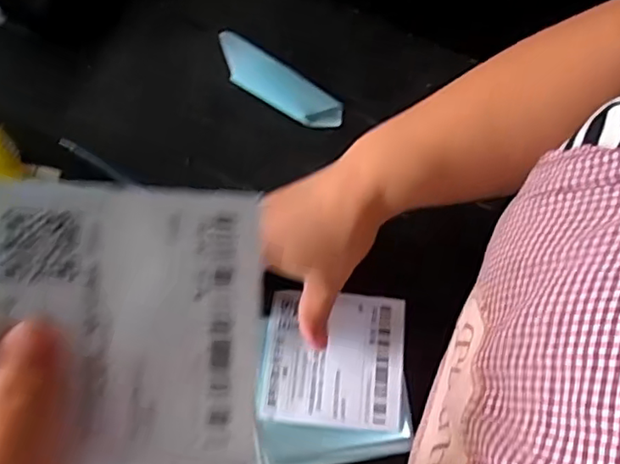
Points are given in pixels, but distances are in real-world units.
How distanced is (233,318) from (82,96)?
15.00 inches

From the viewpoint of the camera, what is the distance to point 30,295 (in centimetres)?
21.6

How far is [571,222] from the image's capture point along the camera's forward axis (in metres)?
0.257

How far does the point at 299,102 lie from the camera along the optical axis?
52.8cm

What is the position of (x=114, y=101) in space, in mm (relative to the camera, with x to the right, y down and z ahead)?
(-173, -115, 523)

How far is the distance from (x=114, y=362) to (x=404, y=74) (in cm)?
40.4

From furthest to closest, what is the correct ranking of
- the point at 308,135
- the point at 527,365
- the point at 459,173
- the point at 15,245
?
1. the point at 308,135
2. the point at 459,173
3. the point at 527,365
4. the point at 15,245

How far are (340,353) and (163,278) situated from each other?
243mm

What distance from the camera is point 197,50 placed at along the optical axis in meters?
0.542

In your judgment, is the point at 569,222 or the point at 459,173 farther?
the point at 459,173

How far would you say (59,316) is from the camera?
0.719 ft

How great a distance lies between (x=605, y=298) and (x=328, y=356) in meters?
0.251

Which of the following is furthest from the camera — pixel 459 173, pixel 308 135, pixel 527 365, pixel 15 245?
pixel 308 135

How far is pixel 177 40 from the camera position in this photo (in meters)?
0.550

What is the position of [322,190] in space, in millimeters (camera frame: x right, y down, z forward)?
(8, -27, 384)

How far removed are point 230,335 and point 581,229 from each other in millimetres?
150

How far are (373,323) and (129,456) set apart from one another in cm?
25.6

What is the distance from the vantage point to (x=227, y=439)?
0.226 meters

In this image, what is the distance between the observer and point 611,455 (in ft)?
0.625

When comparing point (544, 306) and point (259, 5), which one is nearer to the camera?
point (544, 306)

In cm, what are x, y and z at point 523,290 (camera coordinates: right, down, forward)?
(9.2, 2.5, 26.0)

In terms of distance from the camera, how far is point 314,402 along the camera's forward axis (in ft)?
1.407

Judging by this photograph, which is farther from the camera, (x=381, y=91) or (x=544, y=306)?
(x=381, y=91)
